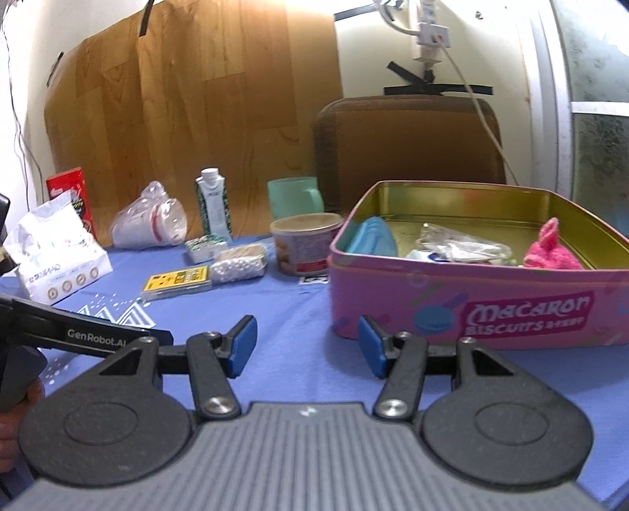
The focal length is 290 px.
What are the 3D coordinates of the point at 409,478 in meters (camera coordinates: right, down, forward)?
(0.017, 0.038, 0.036)

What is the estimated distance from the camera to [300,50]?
1.445ft

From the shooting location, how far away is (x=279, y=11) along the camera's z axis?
41.0cm

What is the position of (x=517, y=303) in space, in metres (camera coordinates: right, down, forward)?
(0.137, 0.034, 0.153)

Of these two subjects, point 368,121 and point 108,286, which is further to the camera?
point 368,121

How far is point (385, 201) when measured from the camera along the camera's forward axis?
459mm

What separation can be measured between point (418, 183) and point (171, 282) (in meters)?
0.381

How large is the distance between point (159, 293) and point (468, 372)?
0.312 m

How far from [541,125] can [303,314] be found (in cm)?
58.9

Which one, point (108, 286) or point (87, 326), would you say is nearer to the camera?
point (87, 326)

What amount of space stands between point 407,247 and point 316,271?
0.127 m

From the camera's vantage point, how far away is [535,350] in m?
0.159

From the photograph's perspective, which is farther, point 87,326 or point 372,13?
point 372,13

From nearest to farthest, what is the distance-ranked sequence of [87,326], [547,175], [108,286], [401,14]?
[87,326] < [108,286] < [401,14] < [547,175]

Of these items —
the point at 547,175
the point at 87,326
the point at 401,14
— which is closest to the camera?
the point at 87,326

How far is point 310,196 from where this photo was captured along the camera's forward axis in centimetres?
43.0

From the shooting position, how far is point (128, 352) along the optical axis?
75 millimetres

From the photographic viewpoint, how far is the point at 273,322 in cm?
24.0

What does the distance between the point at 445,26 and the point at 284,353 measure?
616 millimetres

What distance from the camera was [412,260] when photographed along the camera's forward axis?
0.171 metres

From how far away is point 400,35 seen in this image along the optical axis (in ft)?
1.354

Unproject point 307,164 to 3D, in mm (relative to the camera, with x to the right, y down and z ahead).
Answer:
(0, -161, 526)

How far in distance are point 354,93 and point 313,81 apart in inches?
3.01
